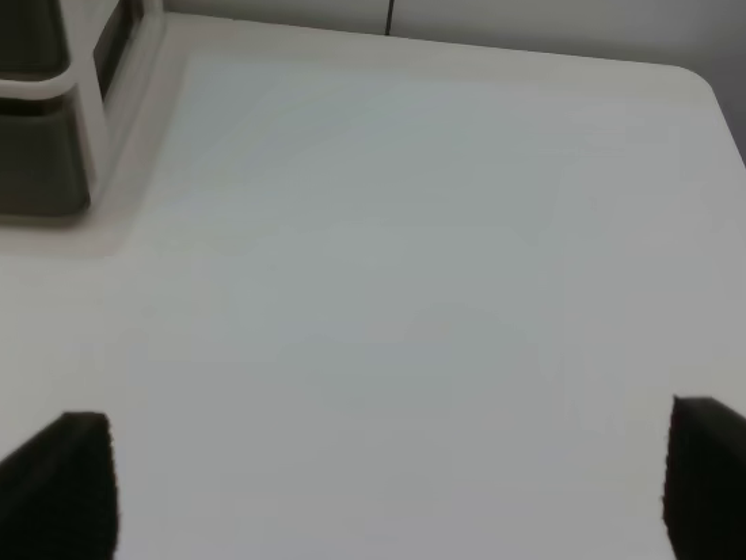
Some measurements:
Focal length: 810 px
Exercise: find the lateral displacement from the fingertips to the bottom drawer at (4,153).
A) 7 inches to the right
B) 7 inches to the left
B

